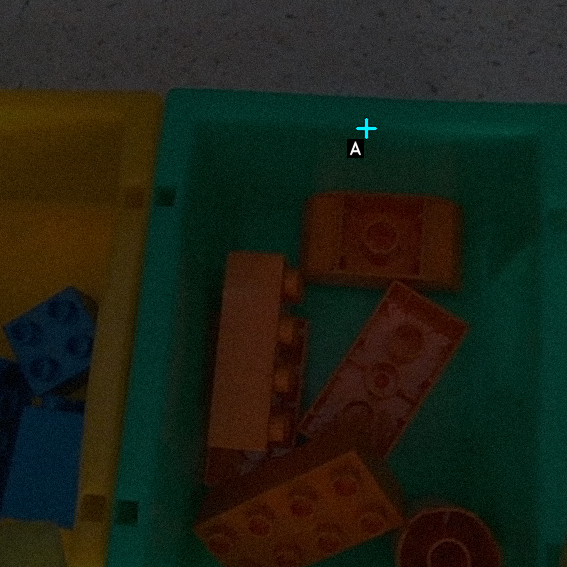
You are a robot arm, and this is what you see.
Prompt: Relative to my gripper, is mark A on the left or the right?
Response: right

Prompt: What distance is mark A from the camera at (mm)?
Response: 192

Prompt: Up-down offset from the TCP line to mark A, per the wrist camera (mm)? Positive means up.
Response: 35

